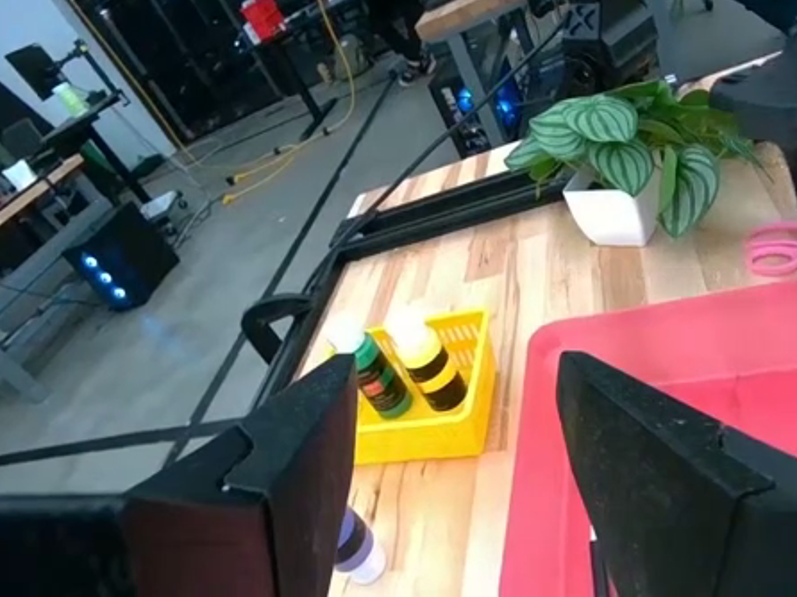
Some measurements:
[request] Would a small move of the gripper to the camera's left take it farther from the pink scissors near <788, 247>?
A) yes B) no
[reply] A)
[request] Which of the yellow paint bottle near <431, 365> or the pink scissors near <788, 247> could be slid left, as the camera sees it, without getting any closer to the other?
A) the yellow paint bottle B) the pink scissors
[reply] A)
